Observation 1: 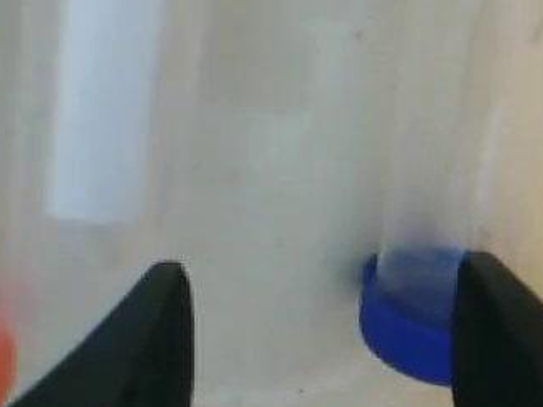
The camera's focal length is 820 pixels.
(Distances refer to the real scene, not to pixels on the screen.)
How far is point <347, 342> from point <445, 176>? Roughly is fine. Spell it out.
Four centimetres.
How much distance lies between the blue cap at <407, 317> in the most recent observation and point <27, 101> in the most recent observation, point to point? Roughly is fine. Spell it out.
Eight centimetres.
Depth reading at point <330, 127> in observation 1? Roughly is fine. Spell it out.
Sixteen centimetres.
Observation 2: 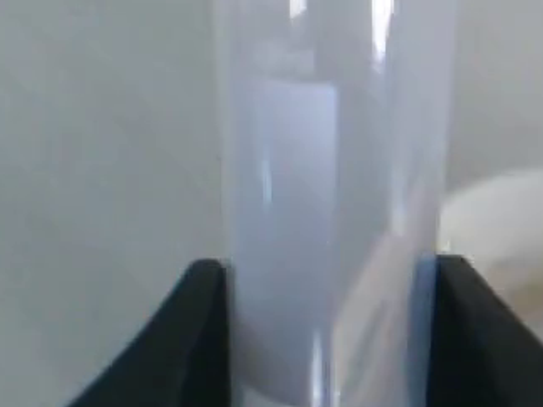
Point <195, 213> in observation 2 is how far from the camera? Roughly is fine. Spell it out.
Thirty-five centimetres.
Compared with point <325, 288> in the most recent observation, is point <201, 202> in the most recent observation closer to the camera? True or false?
False.
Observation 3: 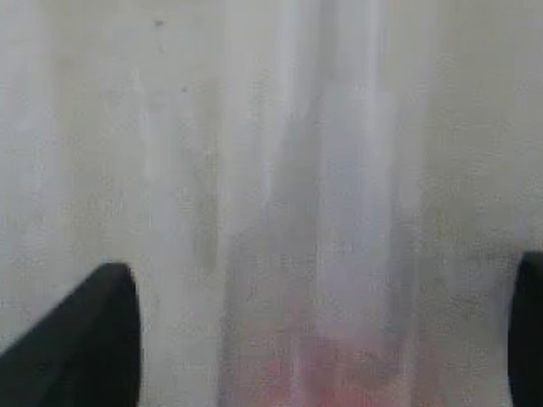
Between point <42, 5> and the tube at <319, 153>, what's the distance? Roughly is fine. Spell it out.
Five centimetres.
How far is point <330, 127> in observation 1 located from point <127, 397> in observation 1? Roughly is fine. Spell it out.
Eight centimetres.
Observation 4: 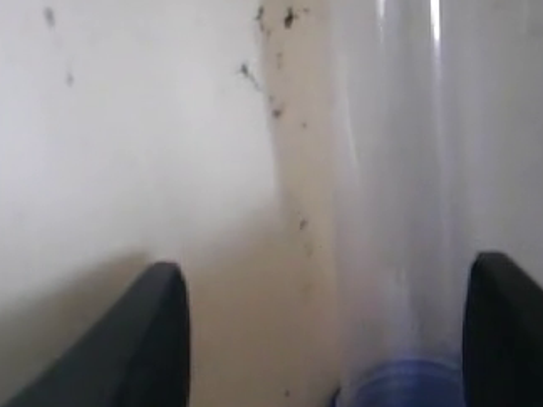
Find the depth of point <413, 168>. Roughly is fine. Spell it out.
Fifteen centimetres.
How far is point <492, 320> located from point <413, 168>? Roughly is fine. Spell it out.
Five centimetres.
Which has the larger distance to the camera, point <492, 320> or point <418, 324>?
Point <418, 324>.
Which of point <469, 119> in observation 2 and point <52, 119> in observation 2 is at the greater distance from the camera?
Point <52, 119> in observation 2.
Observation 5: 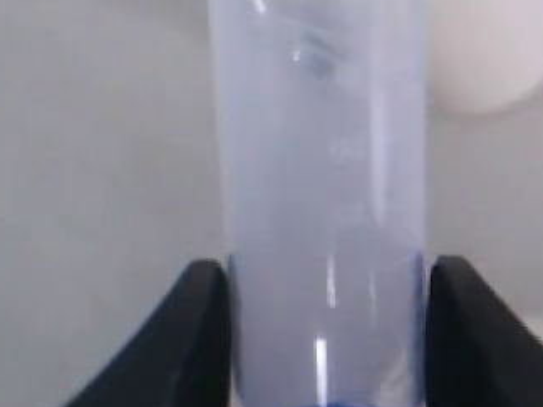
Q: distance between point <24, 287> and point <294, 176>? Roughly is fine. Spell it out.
Thirty-nine centimetres.
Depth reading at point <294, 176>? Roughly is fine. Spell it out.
Ten centimetres.
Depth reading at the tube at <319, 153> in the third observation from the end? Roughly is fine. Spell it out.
Twelve centimetres.
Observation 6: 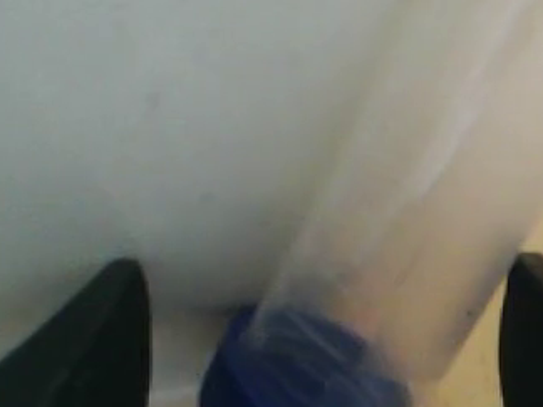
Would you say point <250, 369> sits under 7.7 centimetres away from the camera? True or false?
False.
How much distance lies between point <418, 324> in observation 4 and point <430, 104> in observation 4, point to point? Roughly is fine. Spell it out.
Four centimetres.
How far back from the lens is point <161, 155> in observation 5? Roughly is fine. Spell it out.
Forty-five centimetres.
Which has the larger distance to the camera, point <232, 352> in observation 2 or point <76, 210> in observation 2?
Point <76, 210> in observation 2.
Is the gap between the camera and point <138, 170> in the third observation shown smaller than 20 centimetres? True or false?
True.
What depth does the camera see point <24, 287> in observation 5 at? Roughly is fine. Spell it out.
Forty-seven centimetres.
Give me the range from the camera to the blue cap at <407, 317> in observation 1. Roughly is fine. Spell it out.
Sixteen centimetres.
